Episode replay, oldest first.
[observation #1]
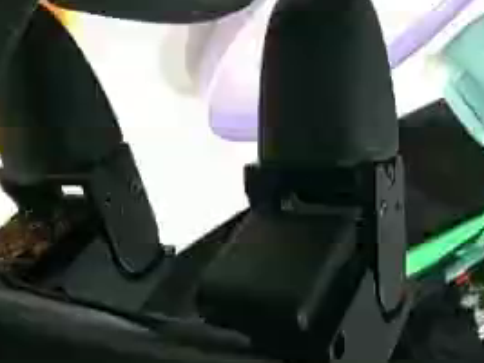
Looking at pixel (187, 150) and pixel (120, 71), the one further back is pixel (187, 150).
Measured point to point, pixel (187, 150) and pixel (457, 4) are 18 centimetres apart.
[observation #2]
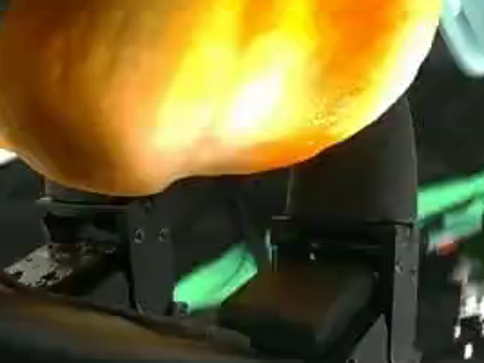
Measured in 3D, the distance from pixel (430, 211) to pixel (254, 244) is 37 centimetres.
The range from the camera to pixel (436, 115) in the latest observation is 90 centimetres.
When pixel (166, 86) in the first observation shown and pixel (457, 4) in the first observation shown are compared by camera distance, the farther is pixel (457, 4) in the first observation shown.
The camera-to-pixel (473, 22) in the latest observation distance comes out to 42 centimetres.
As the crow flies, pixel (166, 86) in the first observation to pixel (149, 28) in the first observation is 5 centimetres.
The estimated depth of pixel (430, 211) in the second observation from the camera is 108 centimetres.
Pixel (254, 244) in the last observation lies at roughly 83 centimetres from the camera.
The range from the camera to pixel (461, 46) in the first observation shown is 55 centimetres.
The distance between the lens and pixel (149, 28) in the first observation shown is 28 centimetres.
